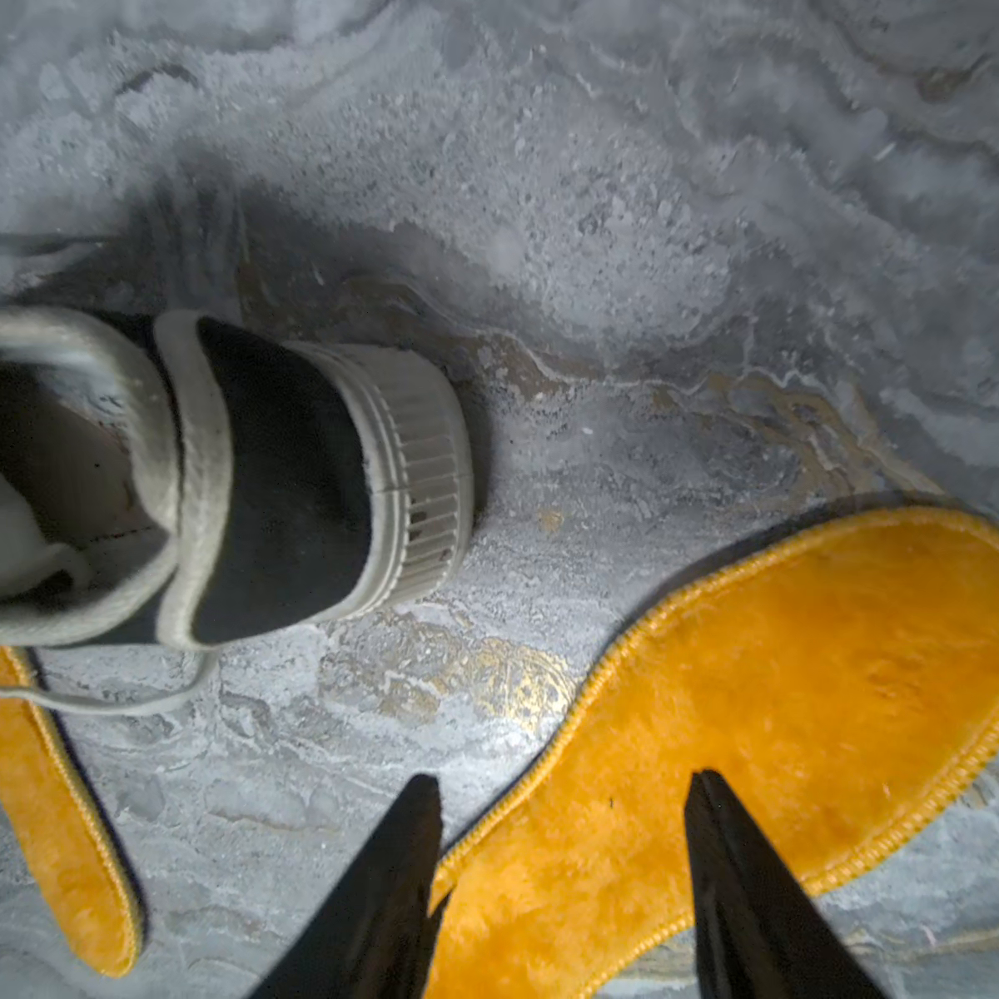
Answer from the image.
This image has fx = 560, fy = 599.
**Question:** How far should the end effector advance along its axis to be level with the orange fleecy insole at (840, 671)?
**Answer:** About 46mm

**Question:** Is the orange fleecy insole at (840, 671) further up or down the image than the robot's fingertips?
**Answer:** Up

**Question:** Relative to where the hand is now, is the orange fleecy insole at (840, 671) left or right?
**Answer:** Right

